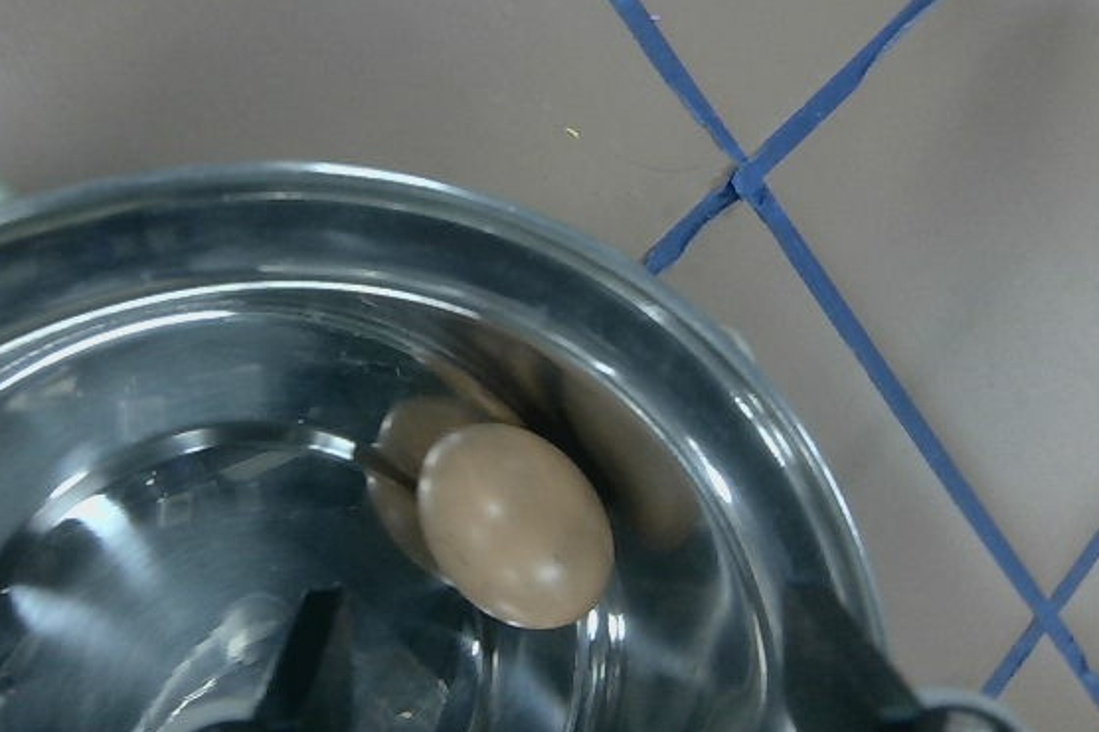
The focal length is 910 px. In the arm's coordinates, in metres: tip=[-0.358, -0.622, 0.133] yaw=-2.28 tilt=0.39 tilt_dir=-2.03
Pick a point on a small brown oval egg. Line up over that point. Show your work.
Small brown oval egg: pixel (516, 529)
Spot straight below the gripper: (444, 535)
Offset right in the picture ≈ 0.016 m
Offset up in the picture ≈ 0.003 m
Picture right, in the arm's axes = (cos(yaw), sin(yaw)) = (cos(-2.28), sin(-2.28)) = (-0.651, -0.759)
Picture up, in the arm's axes = (-sin(yaw), cos(yaw)) = (0.759, -0.651)
Move = offset right · picture right + offset up · picture up = 0.016 · (-0.651, -0.759) + 0.003 · (0.759, -0.651) = (-0.008, -0.014) m
Goal = tip + move = (-0.358, -0.622) + (-0.008, -0.014) = (-0.366, -0.636) m
Distance to move = √((-0.008)² + (-0.014)²) = 0.016 m
Lined up before the move (within 0.02 m)? 0.016 < 0.02, so yes
